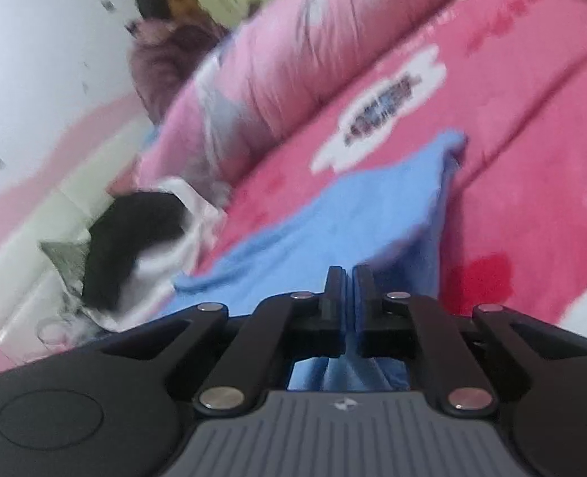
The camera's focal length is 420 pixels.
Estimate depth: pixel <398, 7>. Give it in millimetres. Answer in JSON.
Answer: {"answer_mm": 690}
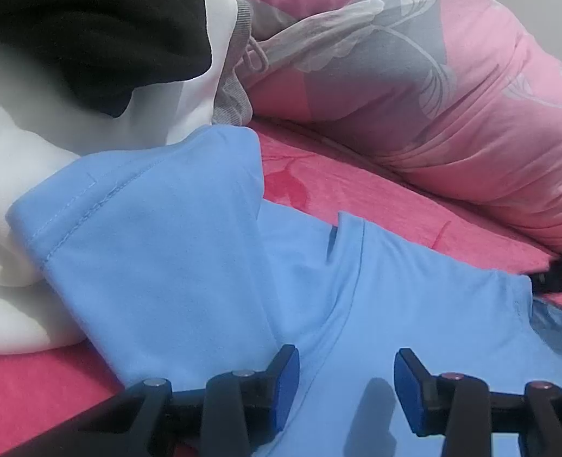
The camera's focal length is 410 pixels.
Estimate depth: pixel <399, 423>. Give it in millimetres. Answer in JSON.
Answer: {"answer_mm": 137}
